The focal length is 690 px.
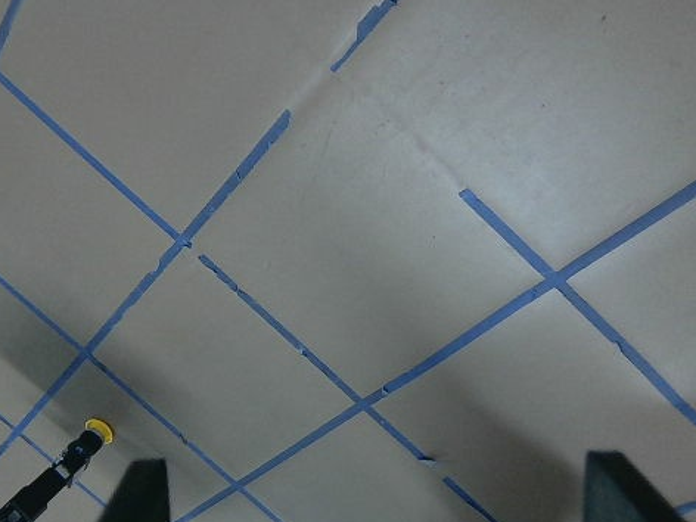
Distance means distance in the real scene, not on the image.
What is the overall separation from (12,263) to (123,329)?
0.478 ft

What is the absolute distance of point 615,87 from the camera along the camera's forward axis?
45.4 centimetres

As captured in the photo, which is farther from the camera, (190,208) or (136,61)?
(190,208)

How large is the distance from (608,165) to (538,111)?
0.203 feet

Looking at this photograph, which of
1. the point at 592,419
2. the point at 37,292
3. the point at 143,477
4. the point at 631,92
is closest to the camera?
the point at 143,477

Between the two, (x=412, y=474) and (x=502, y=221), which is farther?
(x=412, y=474)

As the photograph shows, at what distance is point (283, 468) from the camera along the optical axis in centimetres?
78.6

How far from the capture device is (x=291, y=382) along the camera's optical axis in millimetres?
706

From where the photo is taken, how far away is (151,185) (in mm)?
626

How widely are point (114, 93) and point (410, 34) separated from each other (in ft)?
0.89

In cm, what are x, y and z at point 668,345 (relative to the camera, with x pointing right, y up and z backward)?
(24.8, -6.5, -54.5)

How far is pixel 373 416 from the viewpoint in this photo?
69.4 cm

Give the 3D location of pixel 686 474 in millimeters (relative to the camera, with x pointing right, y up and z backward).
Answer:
(288, -181, -606)

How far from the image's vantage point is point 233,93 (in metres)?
0.55

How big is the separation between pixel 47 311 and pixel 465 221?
1.645ft

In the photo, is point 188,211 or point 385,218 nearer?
point 385,218

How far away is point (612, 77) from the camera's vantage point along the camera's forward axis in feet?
1.48

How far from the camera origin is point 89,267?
2.341ft

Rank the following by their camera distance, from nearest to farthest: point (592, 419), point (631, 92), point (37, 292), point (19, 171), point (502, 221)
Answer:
point (631, 92)
point (502, 221)
point (592, 419)
point (19, 171)
point (37, 292)

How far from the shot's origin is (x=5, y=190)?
693mm

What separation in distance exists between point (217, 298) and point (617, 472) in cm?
56.9

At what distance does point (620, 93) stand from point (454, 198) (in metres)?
0.14

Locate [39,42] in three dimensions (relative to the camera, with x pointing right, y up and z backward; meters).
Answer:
(-0.270, 0.191, -0.580)
